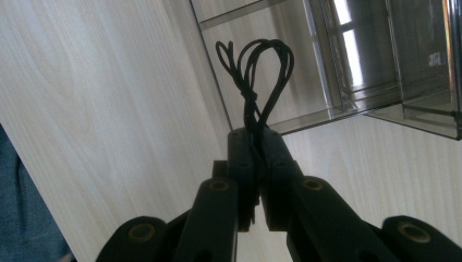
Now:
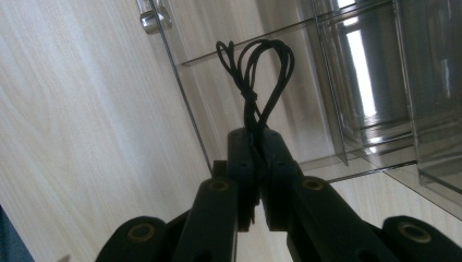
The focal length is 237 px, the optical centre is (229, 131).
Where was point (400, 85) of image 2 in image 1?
[388, 52]
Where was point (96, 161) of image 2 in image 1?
[115, 124]
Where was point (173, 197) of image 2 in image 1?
[186, 158]
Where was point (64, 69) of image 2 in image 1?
[88, 38]
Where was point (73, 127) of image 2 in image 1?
[95, 92]
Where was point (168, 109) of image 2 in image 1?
[182, 75]
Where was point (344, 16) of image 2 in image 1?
out of view
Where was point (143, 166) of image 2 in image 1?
[158, 129]
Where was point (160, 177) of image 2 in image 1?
[174, 139]
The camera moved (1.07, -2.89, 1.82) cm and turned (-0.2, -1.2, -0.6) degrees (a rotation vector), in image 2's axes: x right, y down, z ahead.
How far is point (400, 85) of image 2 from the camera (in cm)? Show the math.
Match in image 1: (388, 52)
Lens distortion: small
Corrected for the turn = (388, 52) rotated by (0.2, 1.2, 0.6) degrees = (396, 52)
Parallax in y = 52 - 85 = -33 px
Pixels from centre = 52 - 131 = -79 px
Depth = (focal length · move down - pixels from centre · move ahead) / parallax = (237 · (-2.89) - (-79) · 1.82) / (-33) = (-684.93 - (-143.78)) / (-33) = -541.15 / (-33) = 16.4 cm
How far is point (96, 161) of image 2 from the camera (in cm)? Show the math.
Match in image 1: (115, 124)
Lens distortion: small
Corrected for the turn = (115, 124) rotated by (0.2, 1.2, 0.6) degrees = (121, 122)
Parallax in y = 122 - 161 = -39 px
Pixels from centre = 122 - 131 = -9 px
Depth = (focal length · move down - pixels from centre · move ahead) / parallax = (237 · (-2.89) - (-9) · 1.82) / (-39) = (-684.93 - (-16.38)) / (-39) = -668.55 / (-39) = 17.1 cm
